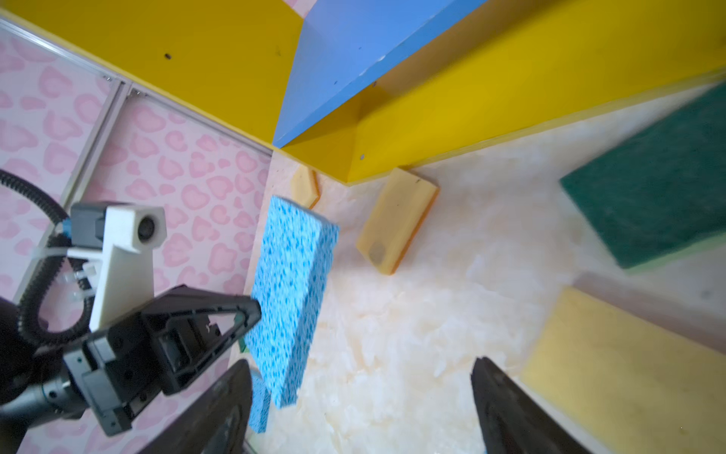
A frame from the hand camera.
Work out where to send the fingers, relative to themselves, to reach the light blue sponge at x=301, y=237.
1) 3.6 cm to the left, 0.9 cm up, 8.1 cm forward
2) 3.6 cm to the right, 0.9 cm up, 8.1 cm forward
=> 1) 3.6 cm to the left, 0.9 cm up, 8.1 cm forward
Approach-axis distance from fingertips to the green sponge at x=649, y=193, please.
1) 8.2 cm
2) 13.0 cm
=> 1) 8.2 cm
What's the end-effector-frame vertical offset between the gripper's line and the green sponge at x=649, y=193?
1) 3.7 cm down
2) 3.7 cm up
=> 2) 3.7 cm up
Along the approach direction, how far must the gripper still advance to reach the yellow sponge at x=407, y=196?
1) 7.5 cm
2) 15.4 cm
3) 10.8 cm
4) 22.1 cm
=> 4) 22.1 cm
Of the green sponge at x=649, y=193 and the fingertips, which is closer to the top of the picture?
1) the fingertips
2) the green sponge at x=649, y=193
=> 2) the green sponge at x=649, y=193
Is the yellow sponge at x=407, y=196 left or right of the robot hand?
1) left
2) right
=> 2) right
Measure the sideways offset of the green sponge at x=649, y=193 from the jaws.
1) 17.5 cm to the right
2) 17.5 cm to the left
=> 1) 17.5 cm to the right
